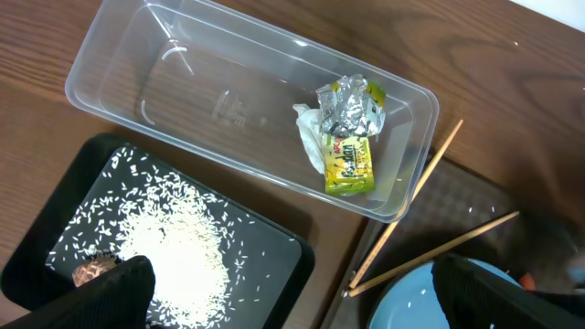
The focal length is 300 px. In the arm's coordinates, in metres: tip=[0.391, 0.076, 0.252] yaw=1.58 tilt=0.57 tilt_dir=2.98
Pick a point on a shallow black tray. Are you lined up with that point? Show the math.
Shallow black tray: pixel (33, 284)
Spot straight below the gripper: (269, 217)
Error right in the image ≈ -0.250 m
Error up in the image ≈ -0.072 m
Image right, in the arm's axes = (cos(yaw), sin(yaw)) = (cos(1.58), sin(1.58)) = (-0.009, 1.000)
Image up, in the arm's axes = (-sin(yaw), cos(yaw)) = (-1.000, -0.009)
Move = error right · image right + error up · image up = -0.250 · (-0.009, 1.000) + (-0.072) · (-1.000, -0.009) = (0.074, -0.249) m
Target = tip + move = (0.391, 0.076) + (0.074, -0.249) = (0.465, -0.173) m
Distance to move = √(0.074² + (-0.249)²) = 0.260 m
Lined up (within 0.02 m)? 0.260 ≥ 0.02, so no
